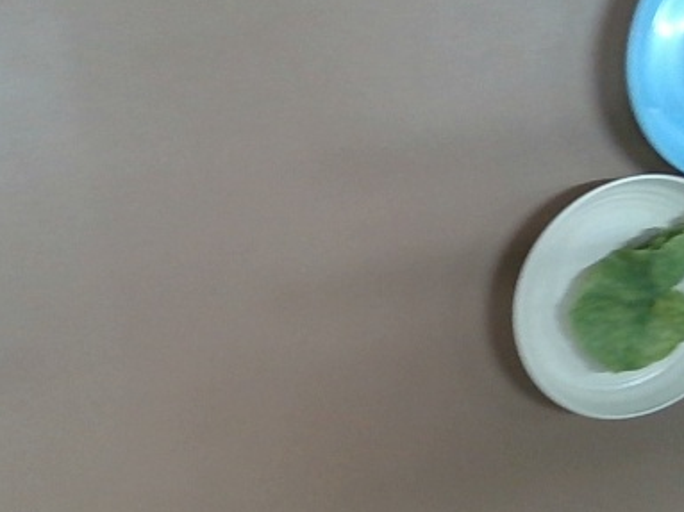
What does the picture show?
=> A plain brownish-grey surface with a green leafy item on a whitish plate and part of a blue dish at the right edge.
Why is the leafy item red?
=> The leafy item isn't red; it's green.
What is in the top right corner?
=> Part of a shiny blue dish
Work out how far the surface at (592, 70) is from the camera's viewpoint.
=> 53.7 cm
